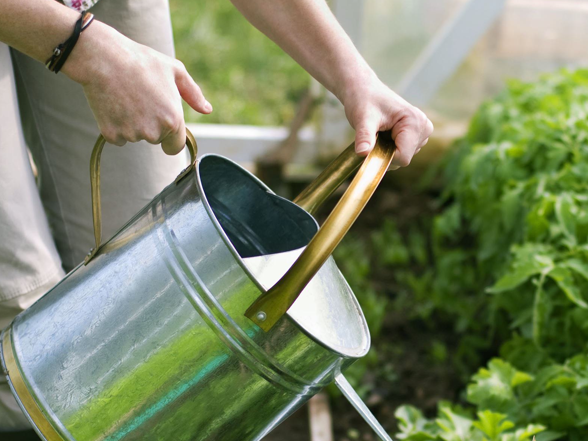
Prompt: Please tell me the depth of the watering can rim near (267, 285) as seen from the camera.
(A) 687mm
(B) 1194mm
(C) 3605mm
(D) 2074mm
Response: (B) 1194mm

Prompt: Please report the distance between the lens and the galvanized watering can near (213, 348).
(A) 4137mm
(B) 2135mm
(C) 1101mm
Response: (C) 1101mm

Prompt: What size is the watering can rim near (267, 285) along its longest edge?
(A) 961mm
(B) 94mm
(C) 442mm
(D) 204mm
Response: (D) 204mm

